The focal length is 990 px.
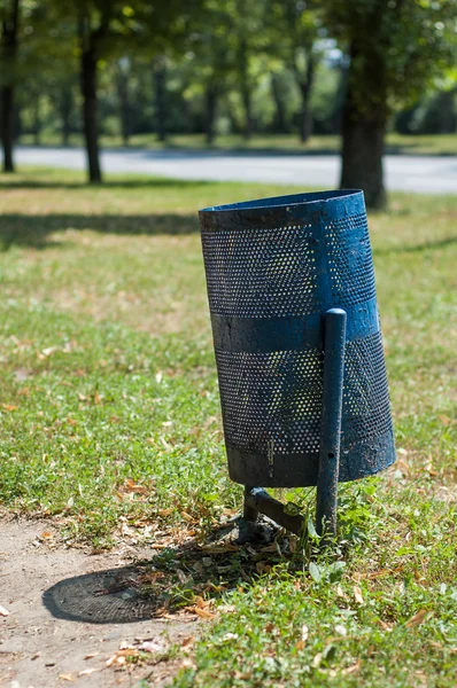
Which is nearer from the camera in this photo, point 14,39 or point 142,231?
point 142,231

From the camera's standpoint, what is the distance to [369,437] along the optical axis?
3953 mm

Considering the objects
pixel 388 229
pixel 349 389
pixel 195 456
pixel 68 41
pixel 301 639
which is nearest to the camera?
pixel 301 639

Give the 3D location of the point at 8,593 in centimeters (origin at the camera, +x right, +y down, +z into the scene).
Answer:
(-87, 98, 388)

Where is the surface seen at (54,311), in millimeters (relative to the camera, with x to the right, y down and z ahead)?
(-1589, -299, 9000)

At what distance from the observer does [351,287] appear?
384 centimetres

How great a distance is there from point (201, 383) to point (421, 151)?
2724 centimetres

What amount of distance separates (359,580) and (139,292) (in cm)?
663

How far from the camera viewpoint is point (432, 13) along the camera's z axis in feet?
52.7

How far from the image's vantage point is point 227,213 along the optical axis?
12.3 ft

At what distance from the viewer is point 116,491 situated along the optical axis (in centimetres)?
470

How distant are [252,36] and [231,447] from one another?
2171cm

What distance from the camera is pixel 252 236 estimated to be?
3.75 m

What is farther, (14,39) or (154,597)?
(14,39)

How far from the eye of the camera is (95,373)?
22.0 feet

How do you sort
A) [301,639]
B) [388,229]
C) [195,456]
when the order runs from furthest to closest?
[388,229], [195,456], [301,639]

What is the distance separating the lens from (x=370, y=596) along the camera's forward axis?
357cm

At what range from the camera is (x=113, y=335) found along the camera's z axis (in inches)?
314

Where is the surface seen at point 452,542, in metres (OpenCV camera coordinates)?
(0.93, 0.82, 4.07)

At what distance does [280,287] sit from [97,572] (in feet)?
4.59

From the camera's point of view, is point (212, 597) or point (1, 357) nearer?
point (212, 597)

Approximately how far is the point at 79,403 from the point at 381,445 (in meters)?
2.51

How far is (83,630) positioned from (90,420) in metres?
2.15
